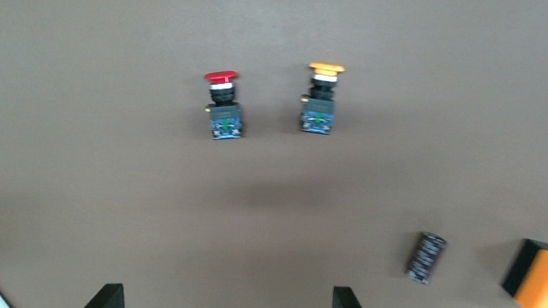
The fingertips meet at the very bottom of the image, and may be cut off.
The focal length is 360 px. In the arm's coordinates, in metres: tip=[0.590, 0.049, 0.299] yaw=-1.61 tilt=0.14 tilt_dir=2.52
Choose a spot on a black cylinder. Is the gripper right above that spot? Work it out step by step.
Black cylinder: at (424, 257)
Where the gripper would land: (261, 158)
Gap right in the picture ≈ 0.208 m
Gap up in the picture ≈ -0.126 m
Picture right, in the arm's axes = (cos(yaw), sin(yaw)) = (cos(-1.61), sin(-1.61)) = (-0.039, -0.999)
Picture up, in the arm's axes = (-sin(yaw), cos(yaw)) = (0.999, -0.039)
Move = gap right × picture right + gap up × picture up = 0.208 × (-0.039, -0.999) + (-0.126) × (0.999, -0.039) = (-0.134, -0.203) m
Target = tip + move = (0.590, 0.049) + (-0.134, -0.203) = (0.456, -0.154) m
Distance to move = √((-0.134)² + (-0.203)²) = 0.243 m
Lined up (within 0.02 m)? 0.243 ≥ 0.02, so no
